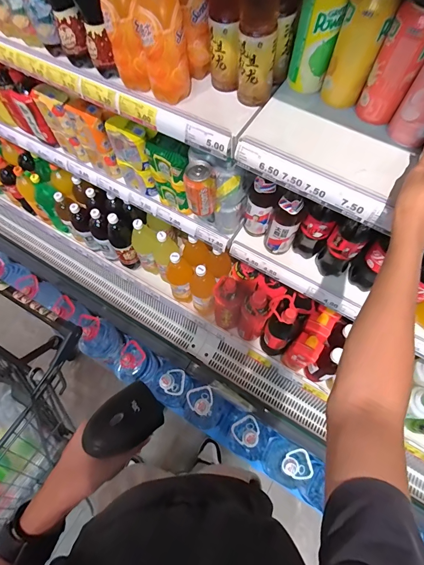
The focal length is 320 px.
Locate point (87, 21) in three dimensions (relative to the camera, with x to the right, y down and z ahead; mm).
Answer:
(-210, -438, 535)

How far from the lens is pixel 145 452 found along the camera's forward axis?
133.1cm

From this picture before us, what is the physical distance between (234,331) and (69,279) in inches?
36.58

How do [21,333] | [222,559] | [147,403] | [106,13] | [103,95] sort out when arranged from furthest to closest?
1. [21,333]
2. [103,95]
3. [106,13]
4. [147,403]
5. [222,559]

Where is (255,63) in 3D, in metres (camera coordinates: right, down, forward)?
(0.067, -0.339, 0.492)

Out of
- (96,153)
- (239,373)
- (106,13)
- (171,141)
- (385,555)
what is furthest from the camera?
(239,373)

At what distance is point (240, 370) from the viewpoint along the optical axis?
46.70 inches

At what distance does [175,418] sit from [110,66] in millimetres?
1283

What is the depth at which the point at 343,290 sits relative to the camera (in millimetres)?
767

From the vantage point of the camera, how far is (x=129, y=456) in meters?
0.376

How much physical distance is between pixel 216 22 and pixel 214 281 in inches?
25.96

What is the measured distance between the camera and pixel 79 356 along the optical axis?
1491mm

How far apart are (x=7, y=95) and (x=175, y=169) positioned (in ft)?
1.880

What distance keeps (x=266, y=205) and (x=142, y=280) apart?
2.271ft

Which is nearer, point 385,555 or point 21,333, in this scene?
point 385,555

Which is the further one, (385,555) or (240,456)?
(240,456)

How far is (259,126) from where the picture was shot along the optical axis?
0.541 m

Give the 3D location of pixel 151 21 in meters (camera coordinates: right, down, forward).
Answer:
(-0.085, -0.370, 0.453)

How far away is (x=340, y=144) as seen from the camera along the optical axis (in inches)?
20.80

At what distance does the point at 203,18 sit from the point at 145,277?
0.889 m

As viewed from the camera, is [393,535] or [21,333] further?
[21,333]

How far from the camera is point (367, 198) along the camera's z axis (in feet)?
1.584

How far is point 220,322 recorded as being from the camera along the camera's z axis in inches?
42.97
